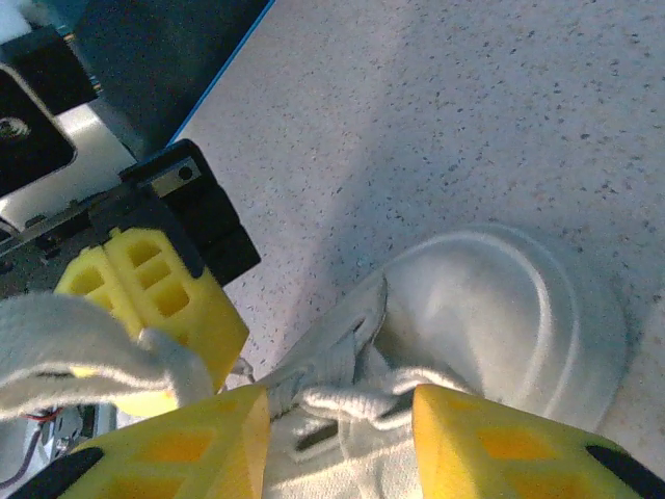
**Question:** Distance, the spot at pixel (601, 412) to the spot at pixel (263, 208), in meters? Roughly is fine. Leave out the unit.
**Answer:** 0.27

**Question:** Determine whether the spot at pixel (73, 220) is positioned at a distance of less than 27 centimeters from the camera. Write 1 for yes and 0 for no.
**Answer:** 1

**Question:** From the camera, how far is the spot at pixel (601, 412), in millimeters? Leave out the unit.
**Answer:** 129

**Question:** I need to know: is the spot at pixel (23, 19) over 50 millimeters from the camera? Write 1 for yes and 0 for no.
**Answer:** 1

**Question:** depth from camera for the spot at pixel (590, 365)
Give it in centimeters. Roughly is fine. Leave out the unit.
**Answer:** 12

